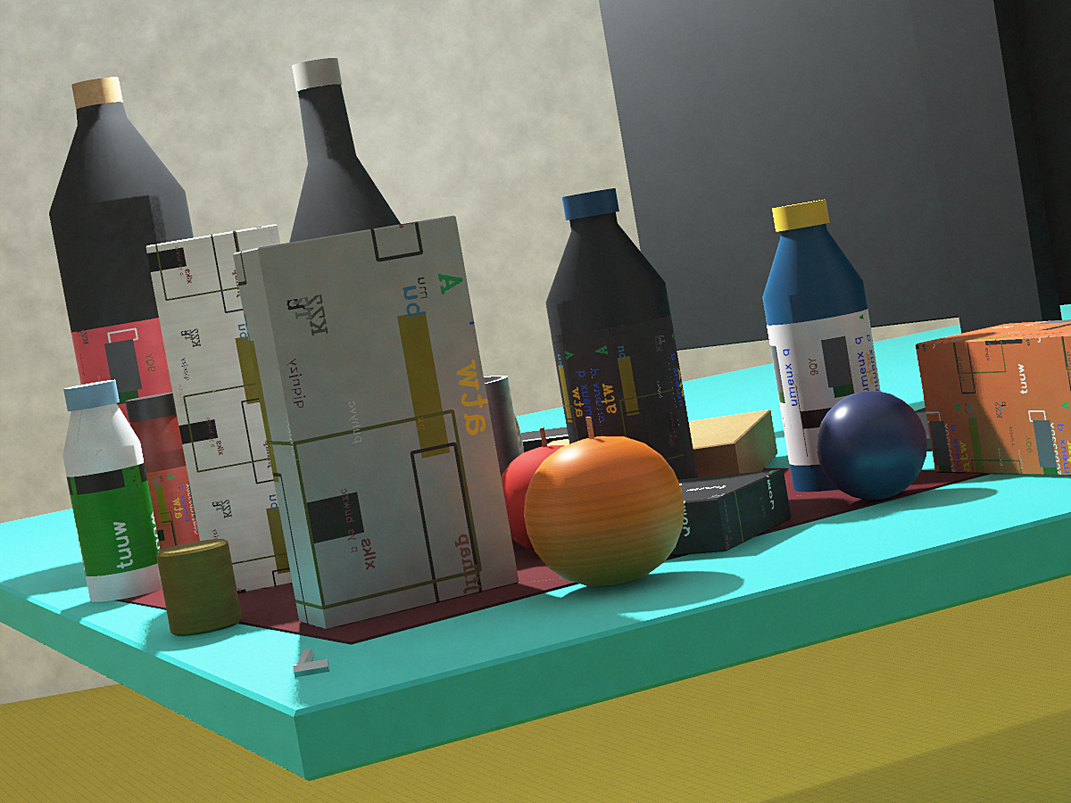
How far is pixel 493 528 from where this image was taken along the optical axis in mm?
1051

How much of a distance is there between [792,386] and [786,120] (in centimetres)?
28.0

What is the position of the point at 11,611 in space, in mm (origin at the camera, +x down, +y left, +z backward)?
(135, 338, -1400)

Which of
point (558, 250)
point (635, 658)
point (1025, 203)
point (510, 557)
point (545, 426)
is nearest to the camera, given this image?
point (635, 658)

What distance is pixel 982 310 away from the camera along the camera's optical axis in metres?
1.317

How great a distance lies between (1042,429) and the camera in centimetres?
110.8

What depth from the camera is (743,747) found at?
3114mm

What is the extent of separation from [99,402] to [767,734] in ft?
6.772

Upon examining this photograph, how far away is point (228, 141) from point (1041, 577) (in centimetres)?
361.6

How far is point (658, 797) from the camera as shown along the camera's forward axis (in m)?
2.926

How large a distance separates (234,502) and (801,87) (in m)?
0.477

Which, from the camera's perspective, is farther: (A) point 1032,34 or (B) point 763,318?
(B) point 763,318

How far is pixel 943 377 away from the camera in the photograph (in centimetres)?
117.0

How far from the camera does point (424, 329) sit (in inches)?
40.77

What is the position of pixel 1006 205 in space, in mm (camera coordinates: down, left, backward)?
(-117, -280, -1295)

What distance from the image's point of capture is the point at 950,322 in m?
4.529

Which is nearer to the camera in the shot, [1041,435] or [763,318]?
[1041,435]
